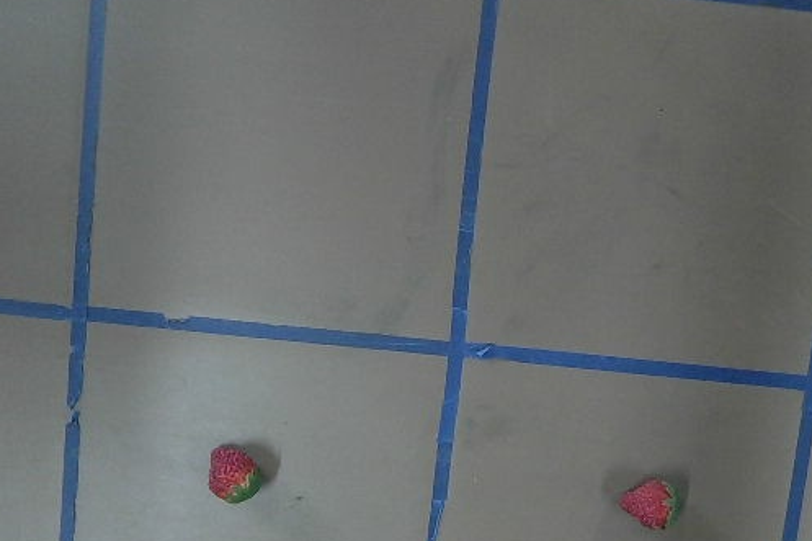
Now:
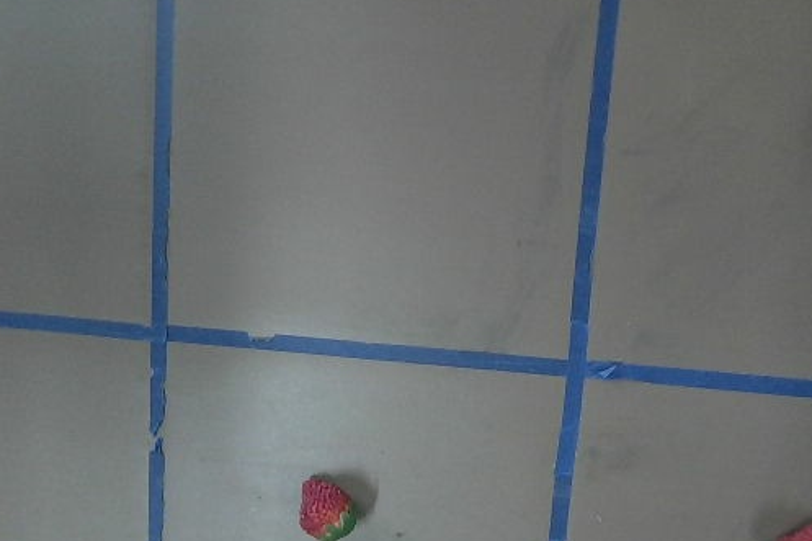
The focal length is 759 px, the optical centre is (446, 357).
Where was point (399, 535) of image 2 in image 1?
[299, 498]
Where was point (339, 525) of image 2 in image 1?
[244, 486]
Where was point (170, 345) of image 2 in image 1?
[90, 325]
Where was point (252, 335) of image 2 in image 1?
[168, 317]
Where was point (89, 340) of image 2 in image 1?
[10, 319]
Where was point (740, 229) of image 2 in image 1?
[591, 233]
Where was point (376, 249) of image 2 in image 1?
[283, 241]
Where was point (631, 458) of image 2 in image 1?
[502, 426]
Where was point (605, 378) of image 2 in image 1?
[480, 357]
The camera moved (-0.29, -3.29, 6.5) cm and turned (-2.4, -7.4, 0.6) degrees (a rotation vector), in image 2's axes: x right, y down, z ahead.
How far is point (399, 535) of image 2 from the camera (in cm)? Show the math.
Same point in image 1: (299, 498)
Lens distortion: small
With the camera's turn undone = (299, 498) rotated by (2.4, 7.4, -0.6) degrees = (401, 464)
Shift in y = 464 - 535 = -71 px
Pixels from centre = 464 - 357 = 107 px
Depth = (focal length · move down - pixels from centre · move ahead) / shift = (759 · (-3.29) - 107 · 6.5) / (-71) = (-2497.11 - 695.5) / (-71) = -3192.61 / (-71) = 45.0 cm
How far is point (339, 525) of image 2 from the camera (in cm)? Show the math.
Same point in image 1: (244, 486)
Lens distortion: small
With the camera's turn undone = (244, 486) rotated by (2.4, 7.4, -0.6) degrees = (348, 452)
Shift in y = 452 - 525 = -73 px
Pixels from centre = 452 - 357 = 95 px
Depth = (focal length · move down - pixels from centre · move ahead) / shift = (759 · (-3.29) - 95 · 6.5) / (-73) = (-2497.11 - 617.5) / (-73) = -3114.61 / (-73) = 42.7 cm
